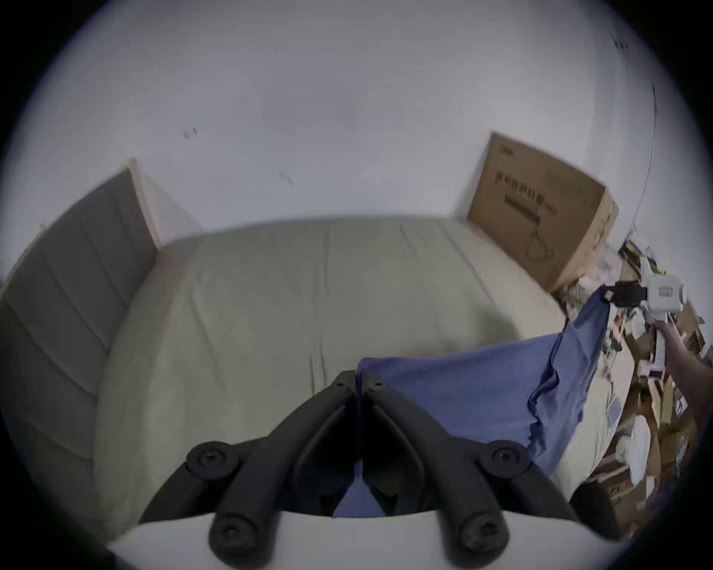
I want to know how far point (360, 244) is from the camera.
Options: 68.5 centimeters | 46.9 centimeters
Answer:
68.5 centimeters
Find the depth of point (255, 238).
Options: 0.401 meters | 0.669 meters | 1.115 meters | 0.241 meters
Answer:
0.669 meters
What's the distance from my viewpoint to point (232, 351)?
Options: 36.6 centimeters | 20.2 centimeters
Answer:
36.6 centimeters
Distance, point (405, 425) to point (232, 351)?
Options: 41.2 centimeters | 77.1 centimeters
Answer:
41.2 centimeters
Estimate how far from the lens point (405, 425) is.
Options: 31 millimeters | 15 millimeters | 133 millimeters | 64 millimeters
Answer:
64 millimeters
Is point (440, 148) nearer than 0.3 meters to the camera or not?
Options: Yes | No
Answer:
No
